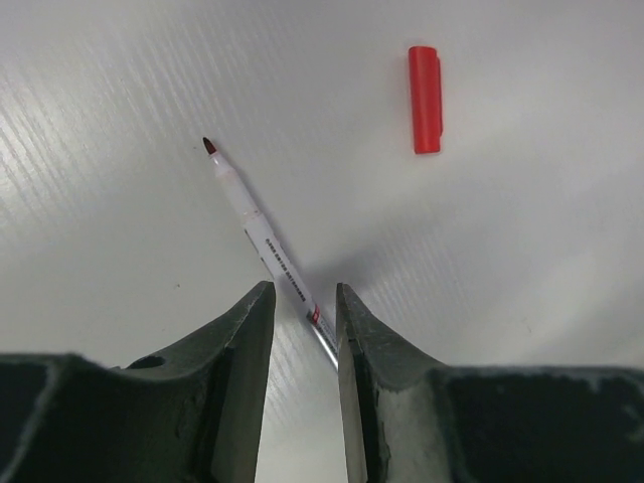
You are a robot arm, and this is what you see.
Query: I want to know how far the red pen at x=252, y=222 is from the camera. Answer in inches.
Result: That's 6.4 inches.
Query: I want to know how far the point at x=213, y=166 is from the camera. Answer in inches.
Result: That's 6.2 inches.
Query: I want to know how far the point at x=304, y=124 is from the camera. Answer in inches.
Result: That's 6.3 inches.
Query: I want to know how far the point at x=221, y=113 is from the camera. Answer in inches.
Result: That's 6.1 inches.
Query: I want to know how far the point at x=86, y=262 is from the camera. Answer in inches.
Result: That's 6.1 inches.
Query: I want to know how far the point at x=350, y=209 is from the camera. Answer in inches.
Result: That's 6.7 inches.
